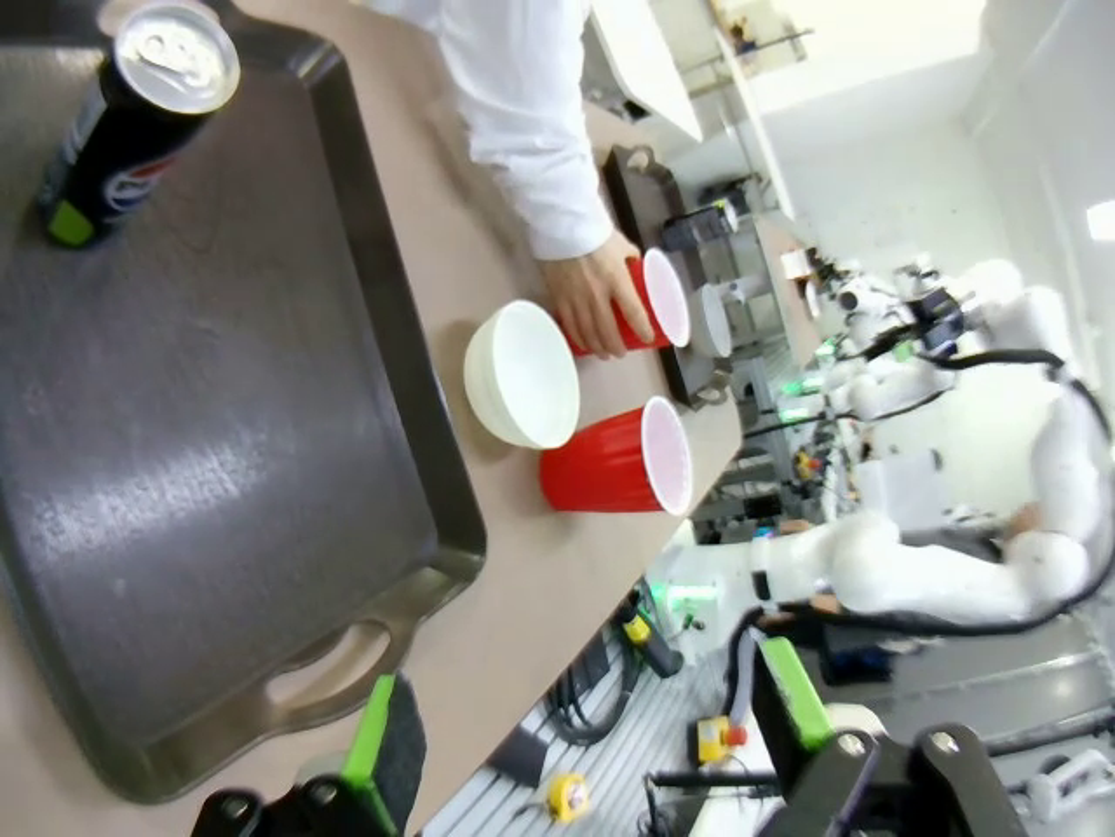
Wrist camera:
**Question:** How far is the tray at <234, 478> located from the white bowl at <520, 370>? Tell me briefly.
**Answer:** About 0.234 m, straight-line.

**Question:** Does the cup at <629, 462> fit in 0.06 m of space side to side? (yes/no)
**Answer:** no

**Question:** depth of the cup at <629, 462>
Tell me briefly.
**Answer:** Close to 0.477 m.

